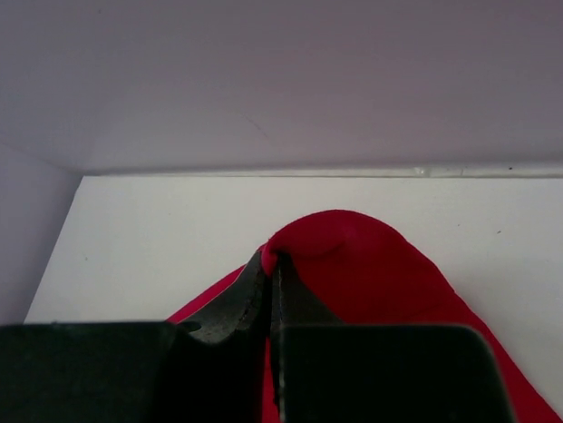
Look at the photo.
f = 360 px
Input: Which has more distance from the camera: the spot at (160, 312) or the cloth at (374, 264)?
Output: Probably the spot at (160, 312).
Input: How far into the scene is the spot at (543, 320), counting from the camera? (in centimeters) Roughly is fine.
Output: It's 19 centimeters away.
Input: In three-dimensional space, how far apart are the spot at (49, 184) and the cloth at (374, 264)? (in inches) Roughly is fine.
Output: Around 26 inches, point to point.
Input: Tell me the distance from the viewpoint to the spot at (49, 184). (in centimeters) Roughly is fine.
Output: Somewhere near 64 centimeters.
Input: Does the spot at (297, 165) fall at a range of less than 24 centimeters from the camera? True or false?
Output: false
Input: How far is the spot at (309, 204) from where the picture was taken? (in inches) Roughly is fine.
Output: Estimated at 13 inches.
